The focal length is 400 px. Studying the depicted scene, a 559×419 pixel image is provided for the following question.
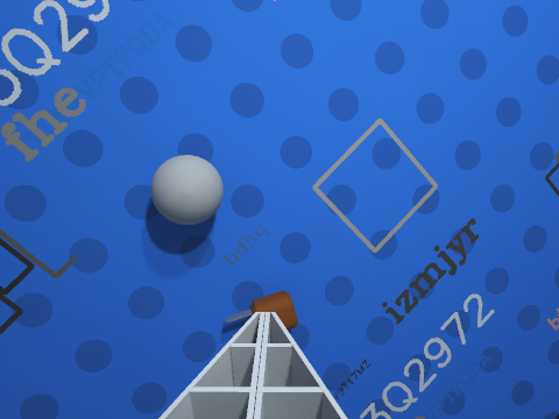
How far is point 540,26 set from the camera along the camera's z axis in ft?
0.910

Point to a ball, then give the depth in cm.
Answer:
(186, 190), 20.9 cm

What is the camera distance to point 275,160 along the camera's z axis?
0.255m

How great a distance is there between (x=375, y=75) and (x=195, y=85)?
0.385ft

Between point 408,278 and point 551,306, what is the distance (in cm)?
13.0

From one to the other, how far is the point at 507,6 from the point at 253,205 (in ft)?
0.743

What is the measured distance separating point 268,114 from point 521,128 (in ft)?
0.618

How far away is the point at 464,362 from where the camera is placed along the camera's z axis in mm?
298

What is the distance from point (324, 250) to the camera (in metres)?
0.268

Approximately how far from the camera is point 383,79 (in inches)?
10.30

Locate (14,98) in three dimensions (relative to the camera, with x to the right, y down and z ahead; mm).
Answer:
(-146, -62, 227)

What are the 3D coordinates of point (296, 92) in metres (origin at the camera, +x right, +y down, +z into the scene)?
(0.011, -0.075, 0.253)

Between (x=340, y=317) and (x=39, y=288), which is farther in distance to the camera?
(x=340, y=317)

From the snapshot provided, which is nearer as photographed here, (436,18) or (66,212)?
(66,212)

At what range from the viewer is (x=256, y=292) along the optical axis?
0.263 metres

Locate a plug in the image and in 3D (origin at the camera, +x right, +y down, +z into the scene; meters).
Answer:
[271,304], at (-0.004, 0.059, 0.247)

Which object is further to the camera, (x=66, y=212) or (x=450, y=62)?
(x=450, y=62)

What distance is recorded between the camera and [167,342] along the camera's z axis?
257 millimetres

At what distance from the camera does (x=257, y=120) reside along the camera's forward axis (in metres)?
0.251
